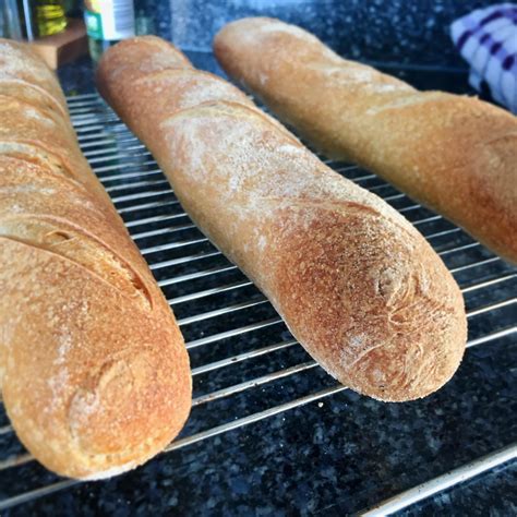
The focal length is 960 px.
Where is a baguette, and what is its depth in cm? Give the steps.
Position in the image: (293, 227)
Edge pixels: (113, 47), (447, 377)
Size in pixels = sqrt((447 - 113)**2 + (377 - 47)**2) = 470 px
Physical size ~ 25.0 cm
Depth = focal length * physical size / size in pixels = 960 * 25.0 / 470 = 51.1 cm
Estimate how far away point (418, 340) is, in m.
0.46
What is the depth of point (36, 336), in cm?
43.3
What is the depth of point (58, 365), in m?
0.42
